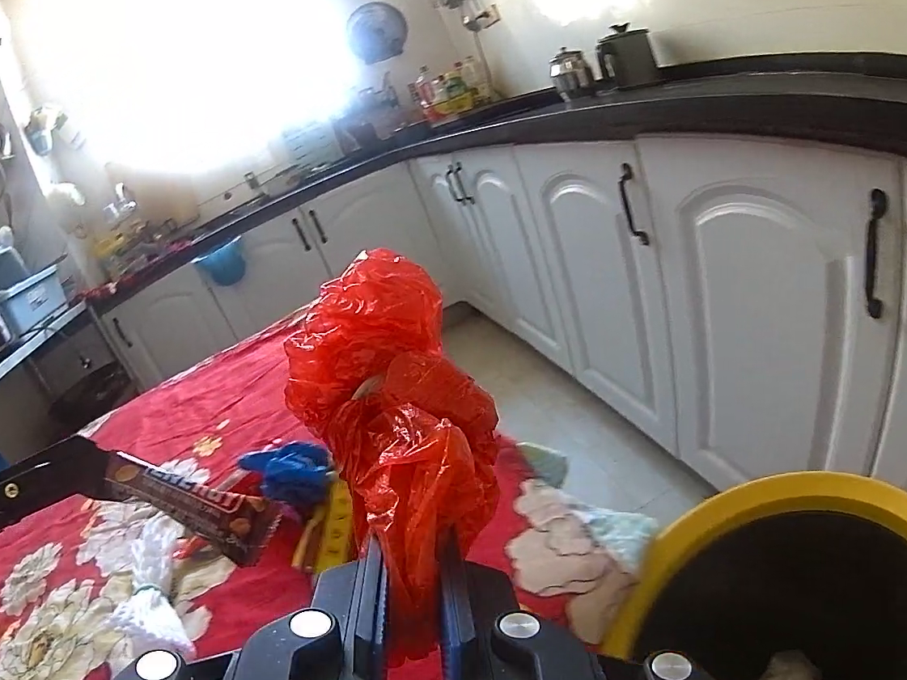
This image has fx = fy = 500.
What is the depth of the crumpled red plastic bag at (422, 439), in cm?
14.6
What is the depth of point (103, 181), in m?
1.777
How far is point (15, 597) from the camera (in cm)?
38.7
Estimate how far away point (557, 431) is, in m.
1.206
